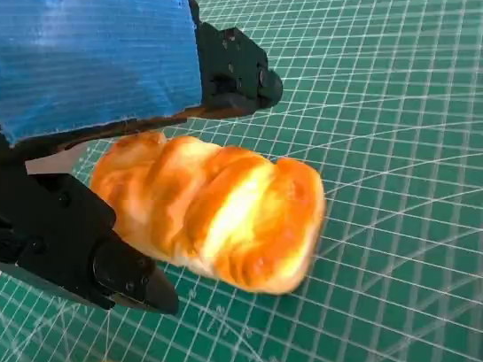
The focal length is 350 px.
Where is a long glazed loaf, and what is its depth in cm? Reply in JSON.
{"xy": [222, 211], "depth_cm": 13.4}
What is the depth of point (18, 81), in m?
0.055
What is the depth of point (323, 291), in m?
0.144
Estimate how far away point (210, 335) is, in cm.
15.1
